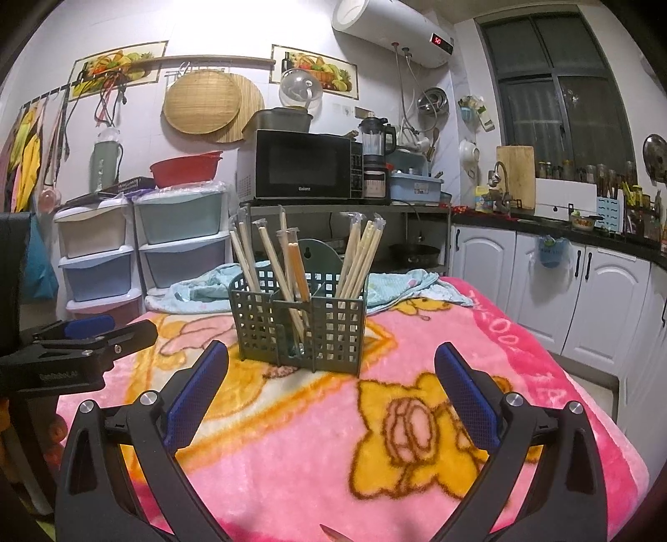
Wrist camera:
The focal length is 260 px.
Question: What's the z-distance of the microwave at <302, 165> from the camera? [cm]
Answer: Estimated at 89 cm.

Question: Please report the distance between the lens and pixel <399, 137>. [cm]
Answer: That's 147 cm.

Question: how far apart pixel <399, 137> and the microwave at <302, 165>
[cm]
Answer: Just about 94 cm.

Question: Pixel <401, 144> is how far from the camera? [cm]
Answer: 138 cm or so.

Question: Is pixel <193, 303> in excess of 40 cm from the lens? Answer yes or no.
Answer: yes

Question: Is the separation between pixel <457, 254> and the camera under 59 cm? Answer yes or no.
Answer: no

